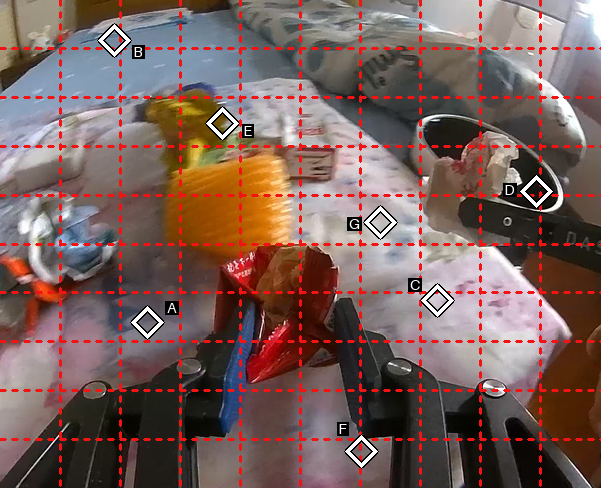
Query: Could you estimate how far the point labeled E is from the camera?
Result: About 22.2 cm
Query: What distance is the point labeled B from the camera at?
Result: About 113.3 cm
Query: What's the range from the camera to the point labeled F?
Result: About 13.1 cm
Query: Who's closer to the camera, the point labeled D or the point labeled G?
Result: The point labeled G
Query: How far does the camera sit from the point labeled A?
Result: About 17.2 cm
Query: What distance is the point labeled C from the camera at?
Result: About 19.8 cm
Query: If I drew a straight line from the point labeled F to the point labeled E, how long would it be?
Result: About 22.9 cm
